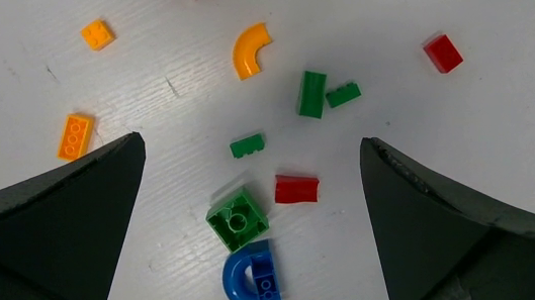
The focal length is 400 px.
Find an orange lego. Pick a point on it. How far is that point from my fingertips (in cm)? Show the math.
Where the fingertips would meet: pixel (250, 142), depth ≈ 14.9 cm
Orange lego: pixel (78, 130), depth ≈ 27.7 cm
Ahead = object depth - fingertip depth = 27.7 - 14.9 = 12.8 cm
Right of the fingertips ≈ -12.7 cm
Down from the fingertips ≈ 0.7 cm
Distance = √(ahead² + right² + down²) = √(12.8² + (-12.7)² + 0.7²) = 18.0 cm
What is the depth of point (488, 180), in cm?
30.1
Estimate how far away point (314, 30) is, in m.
0.29
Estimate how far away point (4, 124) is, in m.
0.28
